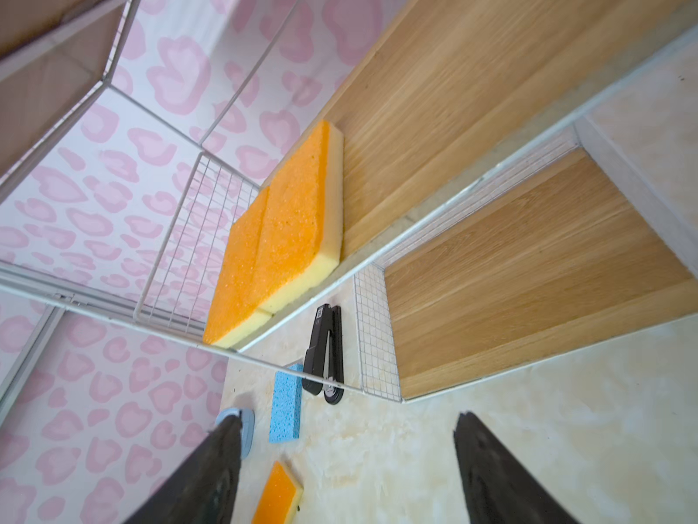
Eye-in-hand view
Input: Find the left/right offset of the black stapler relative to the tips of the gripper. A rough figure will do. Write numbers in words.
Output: left by three centimetres
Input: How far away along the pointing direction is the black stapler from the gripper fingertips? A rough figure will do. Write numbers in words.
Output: thirty centimetres
